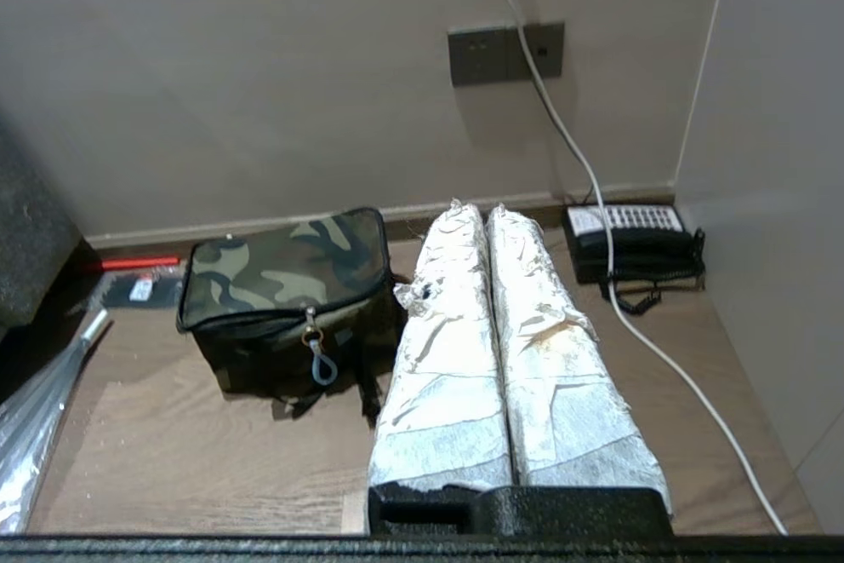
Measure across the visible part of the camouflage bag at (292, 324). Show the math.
Physical size ≈ 28.2 cm
Opposite edges: (272, 230), (309, 405)
Size in pixels = √((309 − 272)² + (405 − 230)²) = 179 px
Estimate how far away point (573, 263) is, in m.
0.990
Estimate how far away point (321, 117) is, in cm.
91.6
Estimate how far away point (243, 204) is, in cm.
104.2
